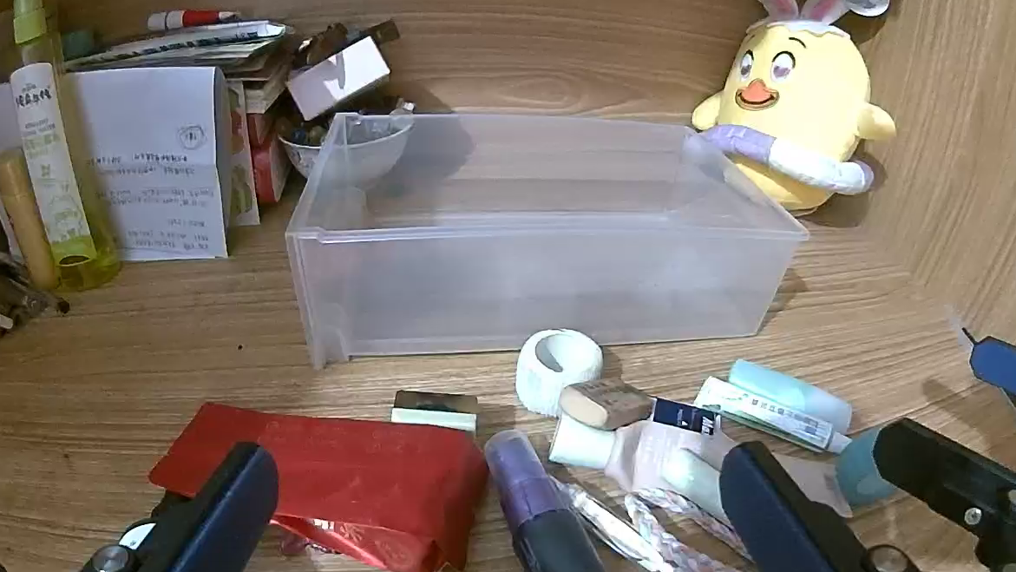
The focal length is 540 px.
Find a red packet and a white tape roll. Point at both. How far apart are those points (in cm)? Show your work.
Red packet: at (391, 495), depth ≈ 16.8 cm
White tape roll: at (554, 358), depth ≈ 24.9 cm
Gap across the image ≈ 7.2 cm
Depth gap = 24.9 − 16.8 = 8.1 cm
Straight-line distance = √(gap across the image² + depth gap²) = √(7.2² + 8.1²) = 10.8 cm
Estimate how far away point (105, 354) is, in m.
0.243
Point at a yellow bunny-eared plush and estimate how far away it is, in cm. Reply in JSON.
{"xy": [796, 83], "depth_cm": 35.8}
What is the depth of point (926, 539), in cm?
17.5
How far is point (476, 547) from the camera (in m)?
0.185
